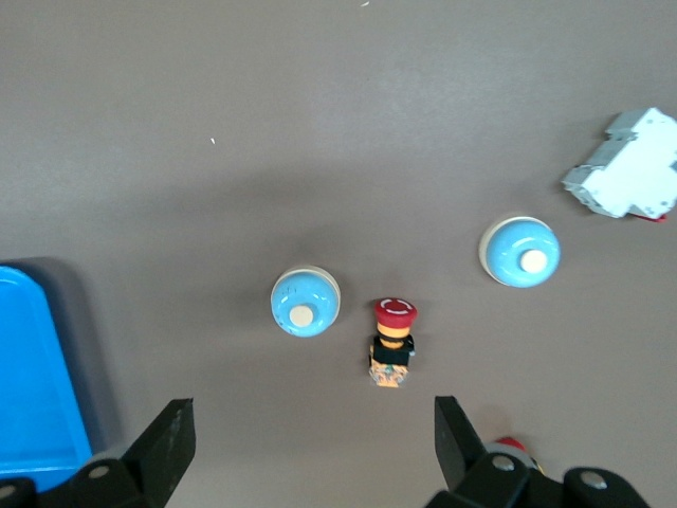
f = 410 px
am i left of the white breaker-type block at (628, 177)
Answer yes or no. yes
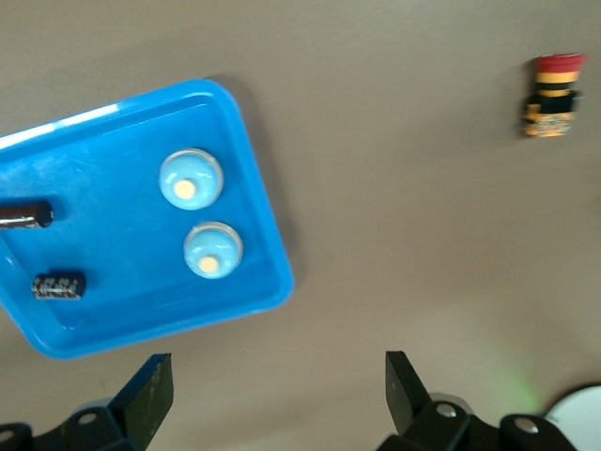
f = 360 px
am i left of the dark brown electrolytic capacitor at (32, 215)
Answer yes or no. no
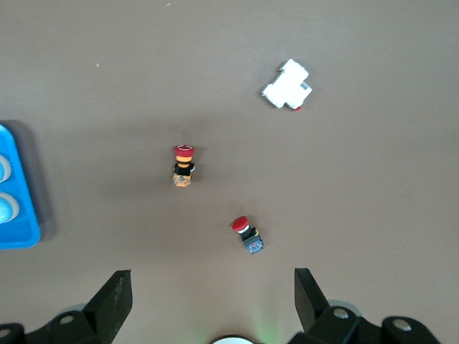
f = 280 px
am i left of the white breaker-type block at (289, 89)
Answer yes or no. yes
